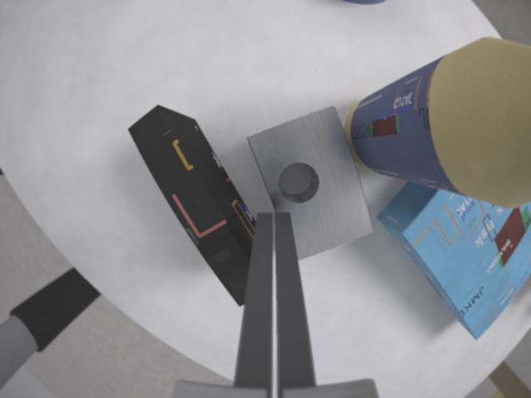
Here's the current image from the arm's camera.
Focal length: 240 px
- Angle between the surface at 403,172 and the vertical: 0°
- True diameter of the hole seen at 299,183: 1.0 inches
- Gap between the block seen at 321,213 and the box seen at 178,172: 0.6 inches
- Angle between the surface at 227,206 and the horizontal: 90°
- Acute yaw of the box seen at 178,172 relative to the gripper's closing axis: 61°
